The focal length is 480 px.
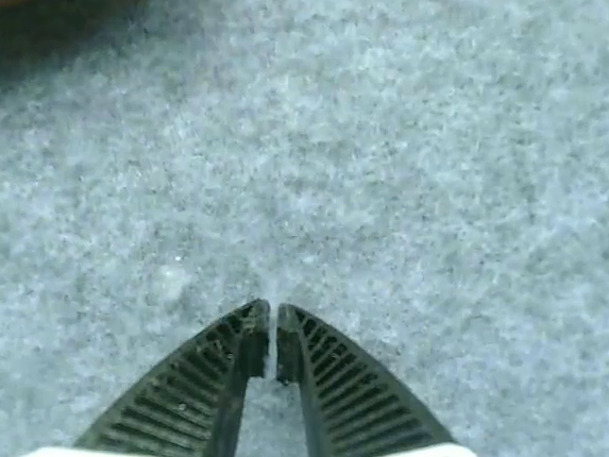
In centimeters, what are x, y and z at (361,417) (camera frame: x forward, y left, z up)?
(8.8, -1.0, -3.4)

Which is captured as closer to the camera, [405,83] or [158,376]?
[158,376]

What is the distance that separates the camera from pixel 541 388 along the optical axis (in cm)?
12.9

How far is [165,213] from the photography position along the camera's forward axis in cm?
14.2

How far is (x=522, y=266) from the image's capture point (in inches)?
5.25

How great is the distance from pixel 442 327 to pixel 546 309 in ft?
0.094

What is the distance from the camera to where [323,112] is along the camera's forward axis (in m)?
0.143

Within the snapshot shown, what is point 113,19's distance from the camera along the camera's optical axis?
0.500 ft

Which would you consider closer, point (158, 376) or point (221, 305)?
point (158, 376)

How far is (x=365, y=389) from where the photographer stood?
94 mm

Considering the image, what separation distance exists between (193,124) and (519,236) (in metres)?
0.100

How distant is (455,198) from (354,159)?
0.031 metres

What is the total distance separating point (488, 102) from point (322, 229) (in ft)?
0.202

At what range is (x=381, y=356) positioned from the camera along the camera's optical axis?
0.436ft

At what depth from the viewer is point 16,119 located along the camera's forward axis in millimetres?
150

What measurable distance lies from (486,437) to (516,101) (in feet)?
0.310

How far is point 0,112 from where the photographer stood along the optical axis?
0.151 m

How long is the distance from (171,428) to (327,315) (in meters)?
0.060

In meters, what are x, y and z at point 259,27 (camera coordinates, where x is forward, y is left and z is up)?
(0.148, 0.014, 0.063)

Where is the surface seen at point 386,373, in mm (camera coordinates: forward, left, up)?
(99, -17, -30)
